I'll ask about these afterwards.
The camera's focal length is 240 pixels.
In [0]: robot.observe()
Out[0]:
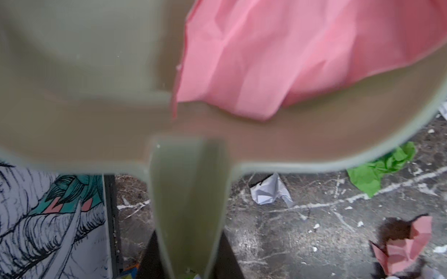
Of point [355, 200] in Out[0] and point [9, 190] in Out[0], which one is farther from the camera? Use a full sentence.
For point [9, 190] in Out[0] versus point [355, 200] in Out[0], the deeper object is point [355, 200] in Out[0].
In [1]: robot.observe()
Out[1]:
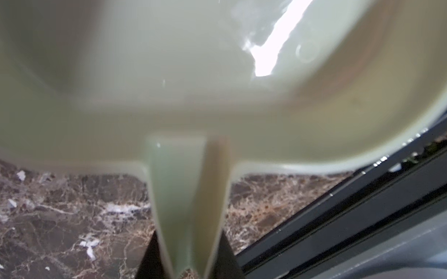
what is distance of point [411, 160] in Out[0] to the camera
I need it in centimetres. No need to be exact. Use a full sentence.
From where the picture was taken, point [411, 160] in Out[0] is about 37 cm away.
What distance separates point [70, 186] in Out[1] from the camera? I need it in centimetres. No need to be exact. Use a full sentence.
The camera is separated from point [70, 186] in Out[1] by 12 cm.
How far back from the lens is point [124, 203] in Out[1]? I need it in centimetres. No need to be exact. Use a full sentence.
The estimated depth of point [124, 203] in Out[1] from the camera is 14 cm.
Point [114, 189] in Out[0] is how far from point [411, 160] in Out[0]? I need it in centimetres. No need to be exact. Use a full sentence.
The Euclidean distance from point [411, 160] in Out[0] to point [114, 189] in Out[0] measures 46 cm.
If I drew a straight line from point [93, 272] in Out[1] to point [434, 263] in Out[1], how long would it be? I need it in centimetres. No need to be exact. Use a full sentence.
The estimated distance from point [434, 263] in Out[1] to point [93, 272] in Out[1] is 23 cm.
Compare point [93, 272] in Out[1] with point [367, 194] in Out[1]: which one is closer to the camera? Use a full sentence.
From the camera's viewpoint, the closer of point [93, 272] in Out[1] and point [367, 194] in Out[1] is point [367, 194] in Out[1].
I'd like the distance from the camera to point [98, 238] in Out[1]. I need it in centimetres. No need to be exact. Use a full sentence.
Point [98, 238] in Out[1] lies at roughly 16 cm from the camera.
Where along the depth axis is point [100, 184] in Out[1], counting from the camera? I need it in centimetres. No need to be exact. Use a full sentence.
Point [100, 184] in Out[1] appears at a camera distance of 13 cm.
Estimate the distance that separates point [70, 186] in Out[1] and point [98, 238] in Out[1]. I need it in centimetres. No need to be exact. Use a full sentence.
The 3D distance between point [70, 186] in Out[1] and point [98, 238] in Out[1] comes to 5 cm.
